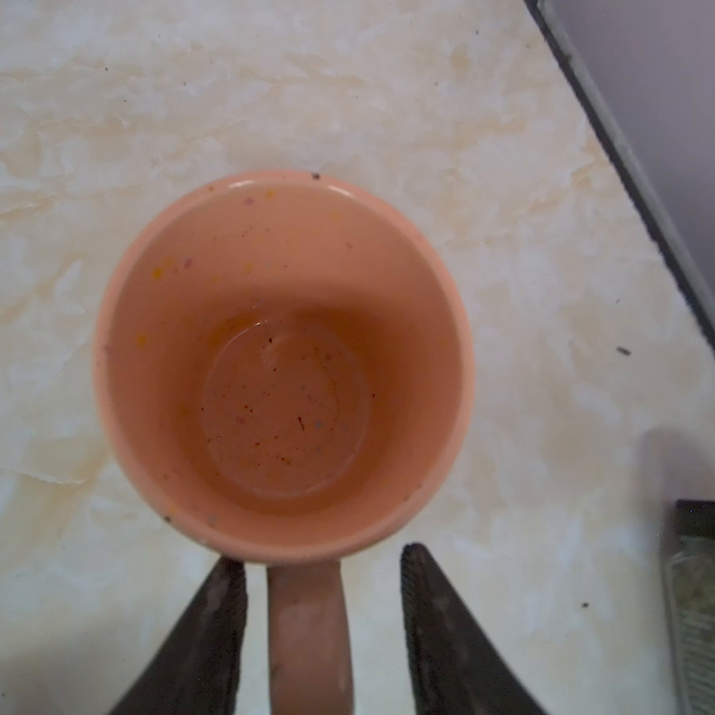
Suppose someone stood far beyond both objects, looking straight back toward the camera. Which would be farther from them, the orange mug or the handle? The handle
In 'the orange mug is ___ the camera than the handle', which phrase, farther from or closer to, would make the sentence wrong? Closer to
